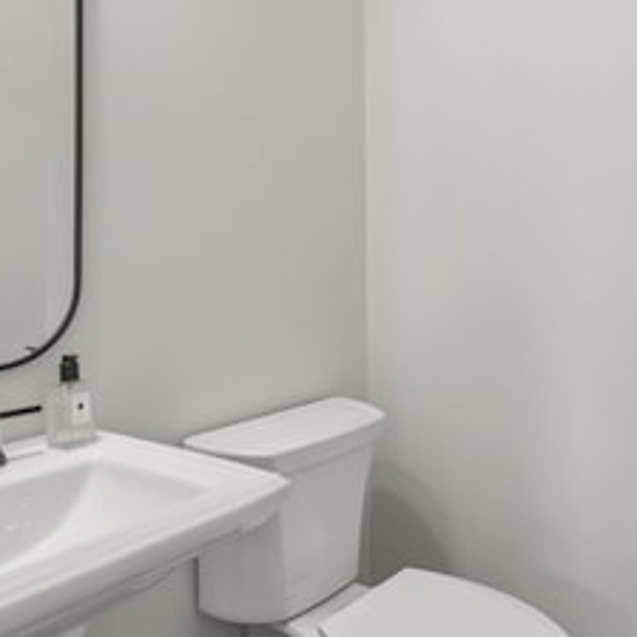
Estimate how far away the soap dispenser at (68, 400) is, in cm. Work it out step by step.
Opposite edges: (62, 354), (73, 447)
Actual size ≈ 15.0 cm
Size in the image = √((73 - 62)² + (447 - 354)²) = 94 px
Focal length ≈ 730 px
Distance = focal length · actual size / size in the image = 730 · 15.0 / 94 = 116.5 cm
